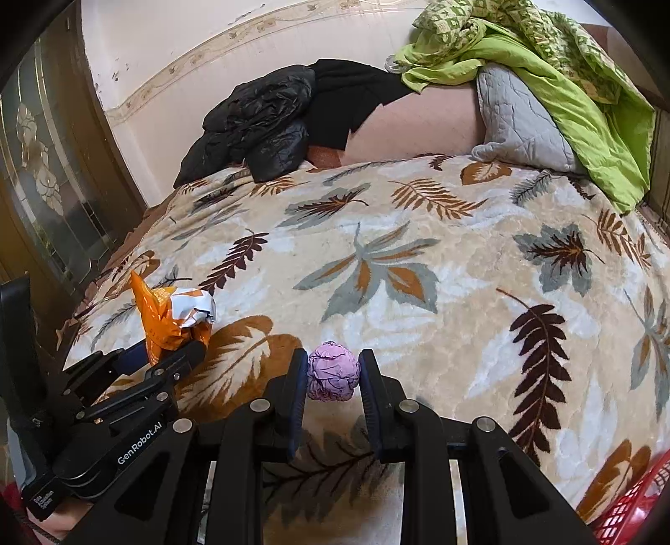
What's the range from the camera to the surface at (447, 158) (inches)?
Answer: 19.6 in or so.
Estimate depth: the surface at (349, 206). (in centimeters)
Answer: Approximately 38.4 cm.
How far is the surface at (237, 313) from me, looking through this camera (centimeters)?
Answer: 27.3 cm, roughly.
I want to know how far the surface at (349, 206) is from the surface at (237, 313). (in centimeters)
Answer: It's about 23.3 cm.
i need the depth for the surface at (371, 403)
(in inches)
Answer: Roughly 3.3 in from the viewpoint.
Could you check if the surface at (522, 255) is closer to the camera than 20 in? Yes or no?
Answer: Yes
